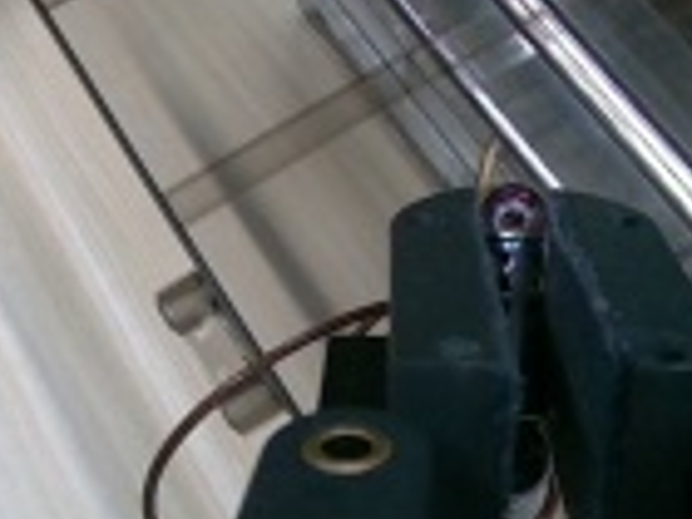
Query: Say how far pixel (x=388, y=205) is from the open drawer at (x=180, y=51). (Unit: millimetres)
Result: Looks like 87mm.
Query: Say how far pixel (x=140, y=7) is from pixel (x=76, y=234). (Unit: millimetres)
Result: Looks like 84mm.
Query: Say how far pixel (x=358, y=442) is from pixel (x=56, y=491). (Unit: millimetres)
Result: Looks like 239mm.
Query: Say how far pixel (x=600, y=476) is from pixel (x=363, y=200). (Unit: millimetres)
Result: Looks like 250mm.
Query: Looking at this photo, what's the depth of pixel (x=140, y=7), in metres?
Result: Its depth is about 0.357m.
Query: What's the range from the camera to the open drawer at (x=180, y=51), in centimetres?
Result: I'd say 35.0cm.
